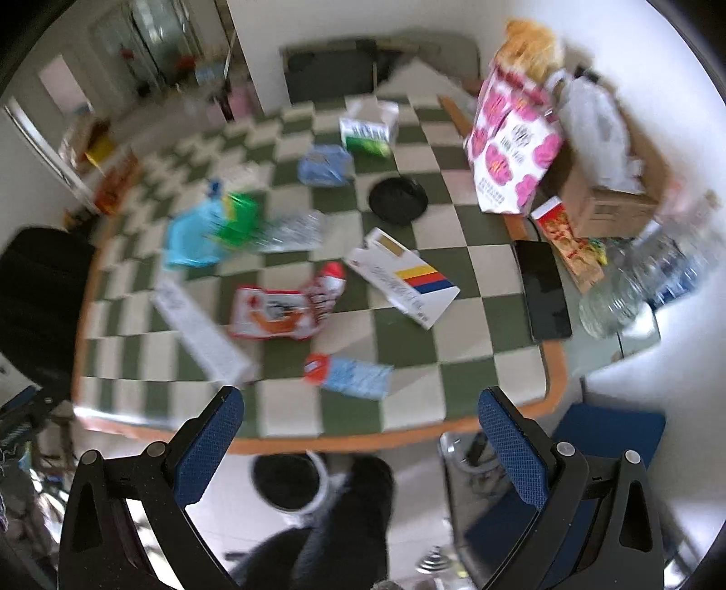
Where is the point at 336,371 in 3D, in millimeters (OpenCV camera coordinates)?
(-26, 68, 286)

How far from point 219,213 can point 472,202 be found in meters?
0.40

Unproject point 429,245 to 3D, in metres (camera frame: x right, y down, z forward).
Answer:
(0.096, -0.087, 0.383)

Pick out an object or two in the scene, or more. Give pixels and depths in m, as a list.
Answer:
- black round lid [398,200]: 0.404 m
- pink-and-white bag [513,141]: 0.277 m
- white carton [402,284]: 0.361 m

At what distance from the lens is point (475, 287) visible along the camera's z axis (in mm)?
358

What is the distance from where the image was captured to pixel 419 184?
0.40 meters

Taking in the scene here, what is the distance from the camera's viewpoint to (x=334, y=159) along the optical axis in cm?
41.6

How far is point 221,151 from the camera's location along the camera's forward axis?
0.50 m

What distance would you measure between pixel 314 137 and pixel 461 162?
293 mm

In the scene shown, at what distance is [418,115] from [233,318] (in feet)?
1.79

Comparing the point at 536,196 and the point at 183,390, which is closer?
the point at 183,390

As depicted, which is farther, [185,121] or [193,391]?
[185,121]

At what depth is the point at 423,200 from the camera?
0.40 m

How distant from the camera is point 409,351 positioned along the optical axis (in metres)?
0.34

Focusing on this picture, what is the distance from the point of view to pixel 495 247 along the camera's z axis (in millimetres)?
377

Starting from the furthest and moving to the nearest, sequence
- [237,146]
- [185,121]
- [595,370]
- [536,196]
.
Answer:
[185,121]
[237,146]
[536,196]
[595,370]

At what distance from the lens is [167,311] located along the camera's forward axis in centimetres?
34.3

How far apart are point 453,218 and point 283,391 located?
34.5 cm
